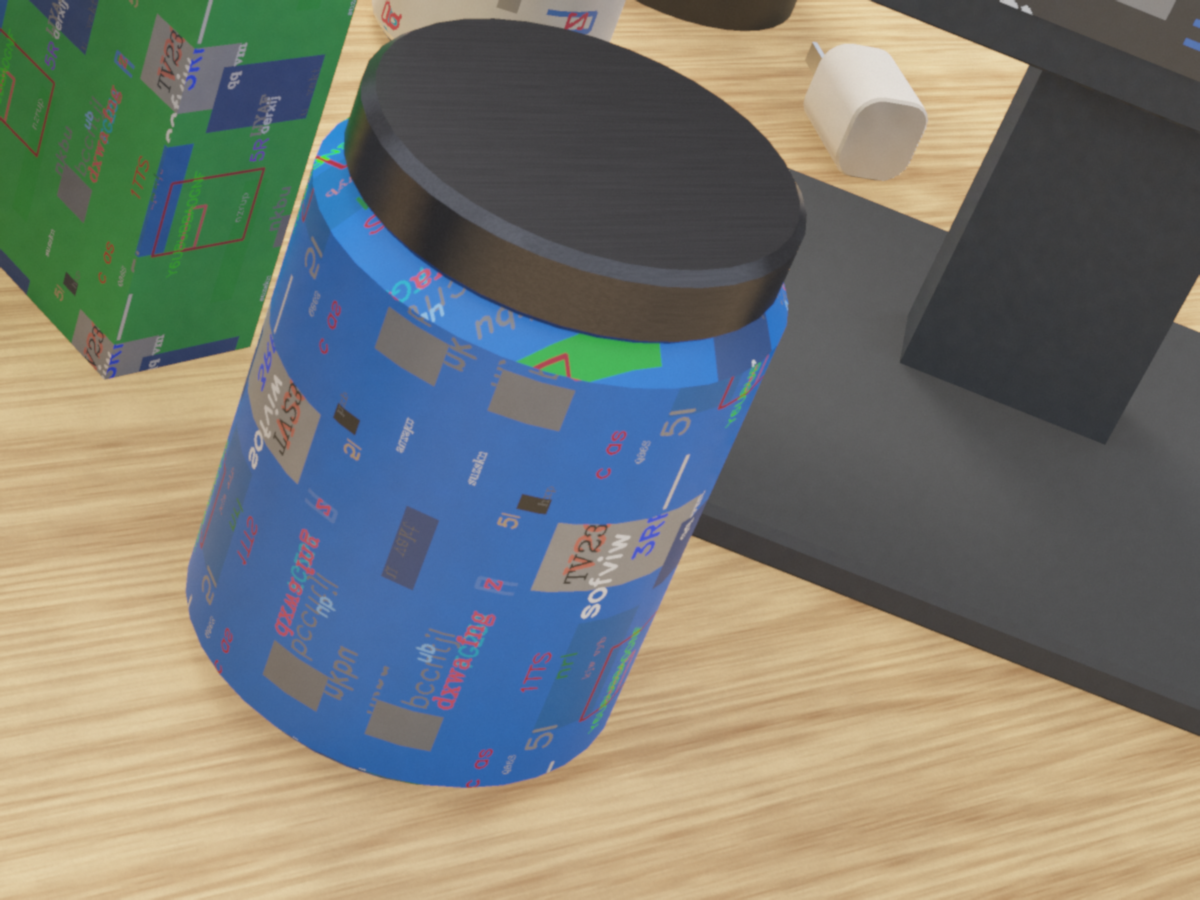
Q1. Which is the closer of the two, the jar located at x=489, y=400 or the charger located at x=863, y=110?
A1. The jar

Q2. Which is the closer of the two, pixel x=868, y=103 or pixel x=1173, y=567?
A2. Pixel x=1173, y=567

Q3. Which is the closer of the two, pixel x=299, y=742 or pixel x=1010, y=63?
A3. Pixel x=299, y=742

